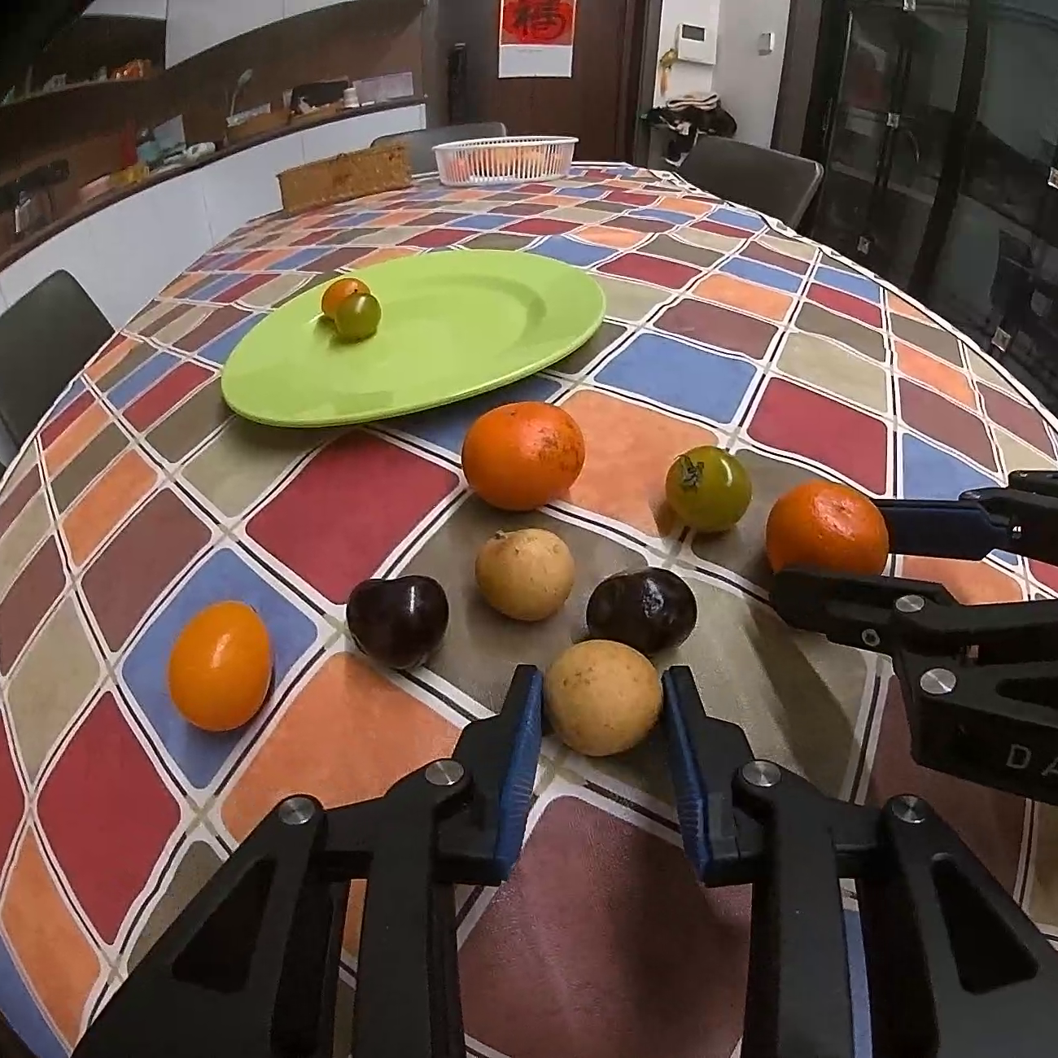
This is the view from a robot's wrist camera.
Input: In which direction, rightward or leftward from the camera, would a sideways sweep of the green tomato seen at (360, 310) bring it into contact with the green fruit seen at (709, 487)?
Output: rightward
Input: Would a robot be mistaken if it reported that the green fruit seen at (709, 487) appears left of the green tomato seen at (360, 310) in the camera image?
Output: yes
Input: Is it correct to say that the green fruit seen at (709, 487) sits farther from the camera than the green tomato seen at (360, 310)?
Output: no
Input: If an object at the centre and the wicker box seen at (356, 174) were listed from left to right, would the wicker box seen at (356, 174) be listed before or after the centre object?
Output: before
